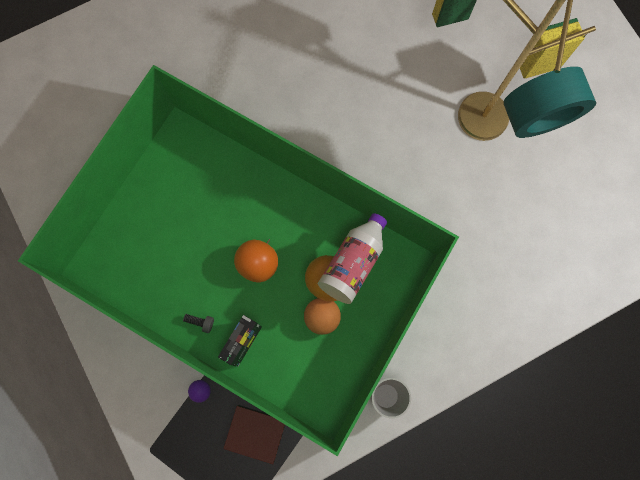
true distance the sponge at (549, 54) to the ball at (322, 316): 0.6 m
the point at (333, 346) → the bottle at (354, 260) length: 0.2 m
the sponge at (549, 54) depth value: 1.0 m
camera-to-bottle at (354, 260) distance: 1.0 m
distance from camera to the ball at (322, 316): 1.1 m
